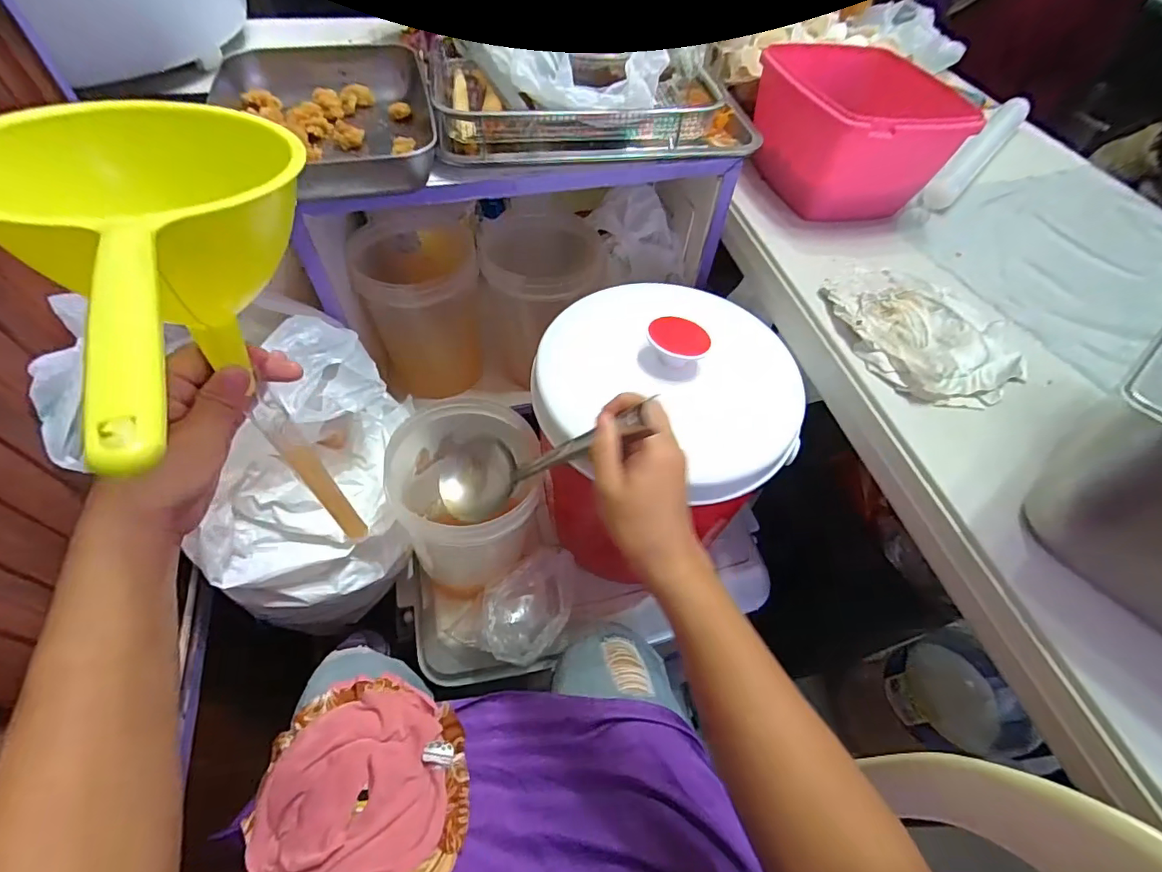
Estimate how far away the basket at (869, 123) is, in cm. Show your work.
Opposite edges: (753, 123), (985, 123)
Physical size ≈ 28.1 cm
Size in pixels = 985 - 753 = 232 px
Focal length ≈ 510 px
Distance = focal length · physical size / size in pixels = 510 · 28.1 / 232 = 61.8 cm
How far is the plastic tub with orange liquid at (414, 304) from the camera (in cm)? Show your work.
Opposite edges: (414, 209), (415, 398)
Physical size ≈ 28.4 cm
Size in pixels = √((415 - 414)² + (398 - 209)²) = 189 px
Distance = focal length · physical size / size in pixels = 510 · 28.4 / 189 = 76.6 cm
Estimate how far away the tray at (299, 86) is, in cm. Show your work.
Opposite edges: (208, 101), (429, 101)
Physical size ≈ 22.7 cm
Size in pixels = 429 - 208 = 221 px
Distance = focal length · physical size / size in pixels = 510 · 22.7 / 221 = 52.4 cm
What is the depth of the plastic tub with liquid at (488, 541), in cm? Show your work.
Opposite edges: (466, 397), (466, 595)
Physical size ≈ 23.9 cm
Size in pixels = 595 - 397 = 198 px
Distance = focal length · physical size / size in pixels = 510 · 23.9 / 198 = 61.6 cm
